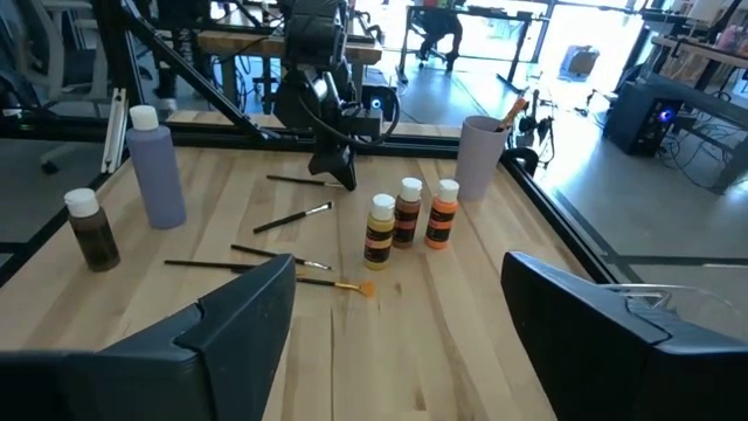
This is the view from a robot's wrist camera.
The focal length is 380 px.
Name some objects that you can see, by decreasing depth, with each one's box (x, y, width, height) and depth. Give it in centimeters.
- gray office chair: [407, 13, 39, 55], 391.9 cm
- black computer tower: [604, 82, 80, 75], 297.9 cm
- gray office chair: [11, 0, 98, 173], 191.9 cm
- orange paint bottle: [425, 179, 34, 70], 50.9 cm
- brown paint bottle: [393, 178, 29, 71], 49.6 cm
- paintbrush: [231, 269, 144, 29], 46.3 cm
- brown paint bottle: [365, 194, 30, 76], 45.5 cm
- purple bottle: [126, 105, 60, 124], 45.3 cm
- brown paint bottle: [64, 188, 56, 84], 41.3 cm
- dark bottle white cap: [64, 188, 35, 30], 40.4 cm

